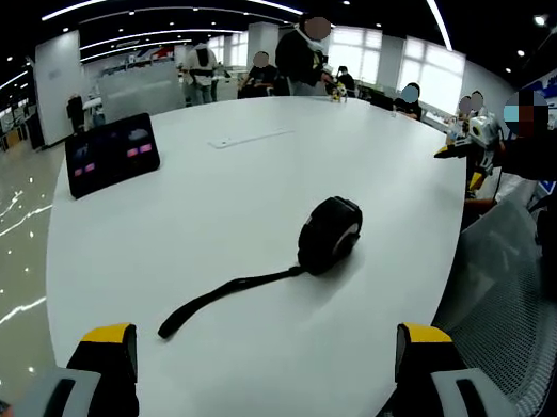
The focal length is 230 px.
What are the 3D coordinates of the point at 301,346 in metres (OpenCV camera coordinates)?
(0.023, 0.136, 0.195)

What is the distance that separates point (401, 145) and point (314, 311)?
33.38 inches

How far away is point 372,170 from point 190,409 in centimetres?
60.6

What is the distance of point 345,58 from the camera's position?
16.700ft

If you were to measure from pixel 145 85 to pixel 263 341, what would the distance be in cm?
120.7

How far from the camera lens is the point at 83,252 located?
248 mm

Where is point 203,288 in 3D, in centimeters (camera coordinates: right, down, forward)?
(-8.7, 9.1, 23.9)

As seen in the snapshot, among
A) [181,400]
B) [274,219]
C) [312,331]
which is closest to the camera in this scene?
[181,400]

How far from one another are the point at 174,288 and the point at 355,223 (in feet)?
0.74

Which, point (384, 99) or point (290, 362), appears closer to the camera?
point (290, 362)

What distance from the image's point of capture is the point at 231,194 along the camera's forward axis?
0.40 m

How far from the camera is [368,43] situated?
14.404ft

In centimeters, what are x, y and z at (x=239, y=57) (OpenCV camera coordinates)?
(-113.1, -455.6, 559.8)

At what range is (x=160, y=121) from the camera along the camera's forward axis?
815mm

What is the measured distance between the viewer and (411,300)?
243 millimetres

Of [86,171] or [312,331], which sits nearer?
[312,331]

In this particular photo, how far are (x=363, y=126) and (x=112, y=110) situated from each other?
119.3cm

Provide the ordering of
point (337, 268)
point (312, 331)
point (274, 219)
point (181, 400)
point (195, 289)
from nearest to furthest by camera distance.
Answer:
point (181, 400), point (312, 331), point (195, 289), point (337, 268), point (274, 219)

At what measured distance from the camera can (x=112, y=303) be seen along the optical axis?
0.650 ft

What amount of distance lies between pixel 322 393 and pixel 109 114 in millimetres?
1208

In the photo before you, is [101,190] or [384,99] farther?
[384,99]

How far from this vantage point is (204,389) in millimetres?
146

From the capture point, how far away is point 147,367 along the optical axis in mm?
151
